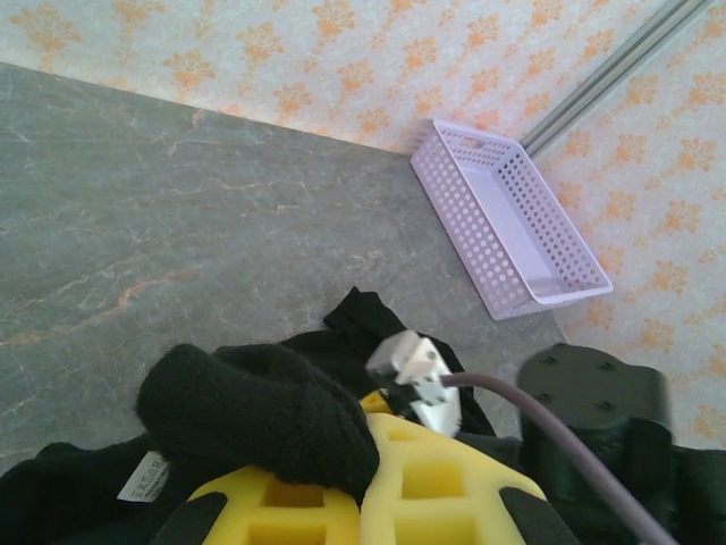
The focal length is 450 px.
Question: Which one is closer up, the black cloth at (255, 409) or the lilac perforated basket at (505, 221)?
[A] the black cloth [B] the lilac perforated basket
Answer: A

